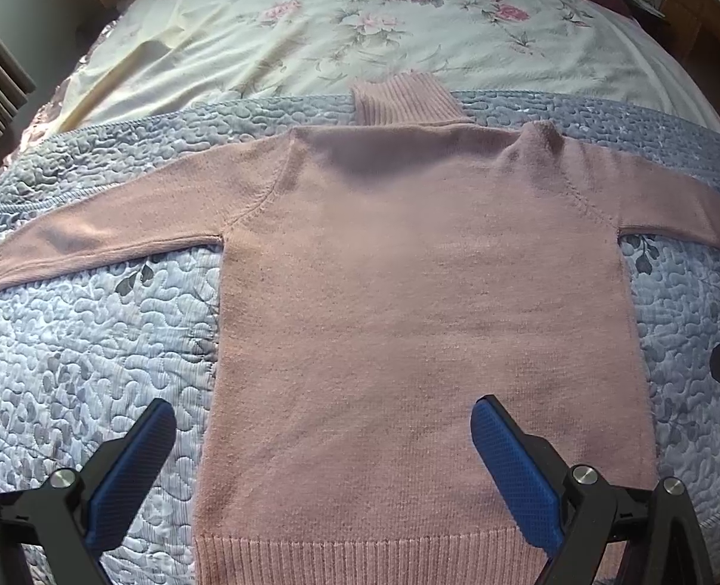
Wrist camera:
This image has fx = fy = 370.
the spot at x=431, y=191 vs the spot at x=357, y=305 closest: the spot at x=357, y=305
the spot at x=342, y=235 vs the spot at x=150, y=371 closest: the spot at x=150, y=371
the spot at x=547, y=424 vs the spot at x=339, y=90 closest: the spot at x=547, y=424
the spot at x=446, y=32 camera range: 57.5 centimetres
